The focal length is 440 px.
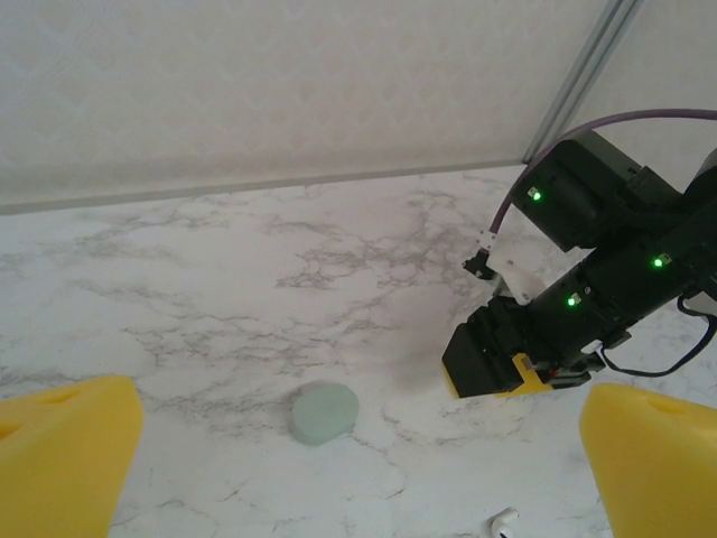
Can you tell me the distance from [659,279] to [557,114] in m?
0.637

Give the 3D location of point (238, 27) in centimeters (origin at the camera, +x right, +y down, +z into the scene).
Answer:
(-12.6, -25.9, 46.7)

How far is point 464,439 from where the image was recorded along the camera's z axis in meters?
0.401

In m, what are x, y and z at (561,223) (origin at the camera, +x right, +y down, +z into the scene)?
(0.145, -0.032, 0.306)

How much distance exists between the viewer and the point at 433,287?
53.5 cm

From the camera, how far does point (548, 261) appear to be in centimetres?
62.9

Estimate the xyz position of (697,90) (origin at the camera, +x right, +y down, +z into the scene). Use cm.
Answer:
(50.0, -26.0, 63.5)

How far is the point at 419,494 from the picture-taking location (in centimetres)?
35.7

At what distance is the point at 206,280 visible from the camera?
1.519 ft

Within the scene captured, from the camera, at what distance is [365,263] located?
1.763ft

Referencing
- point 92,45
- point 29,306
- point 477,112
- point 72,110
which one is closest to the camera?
point 29,306

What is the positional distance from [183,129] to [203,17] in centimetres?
13.0

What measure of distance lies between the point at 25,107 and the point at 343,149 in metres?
0.386

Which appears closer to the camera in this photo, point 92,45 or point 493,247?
point 493,247

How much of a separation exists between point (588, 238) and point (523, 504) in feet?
0.765

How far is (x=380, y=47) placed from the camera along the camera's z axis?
56.3 centimetres

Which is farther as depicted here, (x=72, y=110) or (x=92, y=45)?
(x=72, y=110)

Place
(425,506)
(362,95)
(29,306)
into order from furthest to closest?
1. (362,95)
2. (29,306)
3. (425,506)

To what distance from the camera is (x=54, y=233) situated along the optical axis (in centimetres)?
46.2

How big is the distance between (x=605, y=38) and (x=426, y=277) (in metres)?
0.533

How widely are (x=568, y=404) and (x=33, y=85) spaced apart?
627 millimetres

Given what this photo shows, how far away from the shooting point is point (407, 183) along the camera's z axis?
2.268 feet
